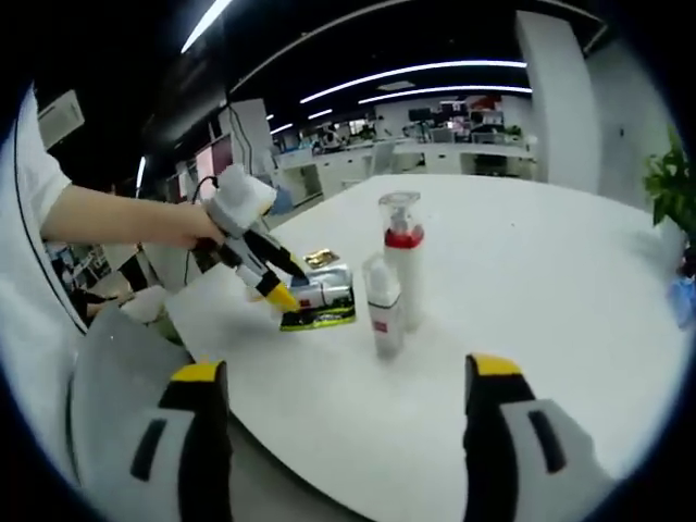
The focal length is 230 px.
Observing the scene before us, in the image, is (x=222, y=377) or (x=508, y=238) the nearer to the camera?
(x=222, y=377)

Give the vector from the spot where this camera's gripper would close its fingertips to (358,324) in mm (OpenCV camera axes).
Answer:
(6, 34, 177)

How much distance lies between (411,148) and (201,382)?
9.303 feet

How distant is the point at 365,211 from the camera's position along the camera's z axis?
0.703 metres

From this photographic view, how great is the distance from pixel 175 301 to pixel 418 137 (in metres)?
5.664

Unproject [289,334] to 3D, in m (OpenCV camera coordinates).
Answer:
(-0.081, 0.108, 0.312)

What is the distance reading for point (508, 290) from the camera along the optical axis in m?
0.282

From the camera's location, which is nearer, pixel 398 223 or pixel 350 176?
pixel 398 223

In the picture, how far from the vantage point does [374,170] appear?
1882 mm

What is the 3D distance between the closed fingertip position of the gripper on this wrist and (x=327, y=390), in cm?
13.4

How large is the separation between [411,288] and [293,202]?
3.721 m

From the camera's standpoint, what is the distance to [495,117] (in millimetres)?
3782

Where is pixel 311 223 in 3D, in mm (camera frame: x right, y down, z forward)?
(-109, -116, 717)

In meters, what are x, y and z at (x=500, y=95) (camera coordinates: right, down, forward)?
(3.661, -3.897, 3.353)

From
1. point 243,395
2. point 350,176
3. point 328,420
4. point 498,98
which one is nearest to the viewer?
point 328,420

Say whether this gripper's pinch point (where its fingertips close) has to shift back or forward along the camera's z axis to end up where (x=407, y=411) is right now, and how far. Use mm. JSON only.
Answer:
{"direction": "forward", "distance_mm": 55}

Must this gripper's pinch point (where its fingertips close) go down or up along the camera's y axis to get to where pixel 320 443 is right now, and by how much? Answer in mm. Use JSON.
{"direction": "down", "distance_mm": 122}

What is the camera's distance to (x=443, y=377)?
0.672 ft

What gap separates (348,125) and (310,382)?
5.809 meters

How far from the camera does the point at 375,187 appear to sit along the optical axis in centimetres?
96.5

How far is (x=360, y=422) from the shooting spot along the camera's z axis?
0.183 meters

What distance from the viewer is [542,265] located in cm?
30.0

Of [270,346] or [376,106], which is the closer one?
[270,346]

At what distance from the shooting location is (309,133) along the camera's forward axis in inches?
193.60

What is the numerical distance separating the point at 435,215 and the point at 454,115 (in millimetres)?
4705

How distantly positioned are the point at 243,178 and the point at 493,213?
0.597m

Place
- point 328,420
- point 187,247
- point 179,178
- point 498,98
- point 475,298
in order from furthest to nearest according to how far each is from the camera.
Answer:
1. point 498,98
2. point 179,178
3. point 475,298
4. point 187,247
5. point 328,420
